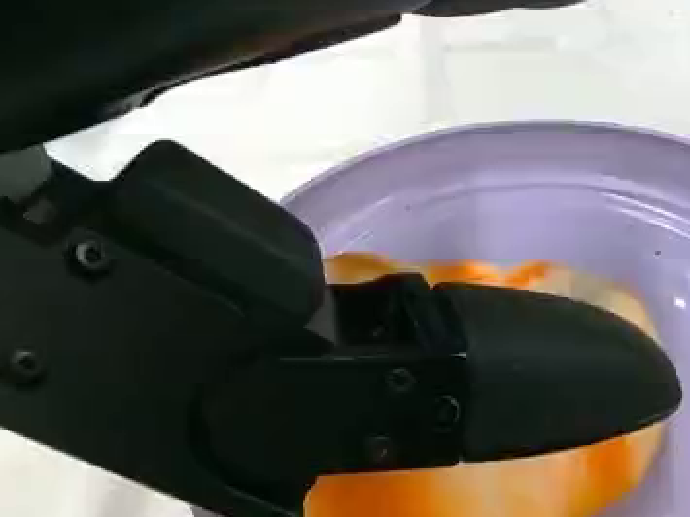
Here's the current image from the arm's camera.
- distance from camera to the point at [619, 243] (metres): 0.251
- distance the point at [677, 496] to the point at [560, 49] (metres): 0.253
- the point at [558, 189] farther than the point at [103, 486] by (metres): 0.051
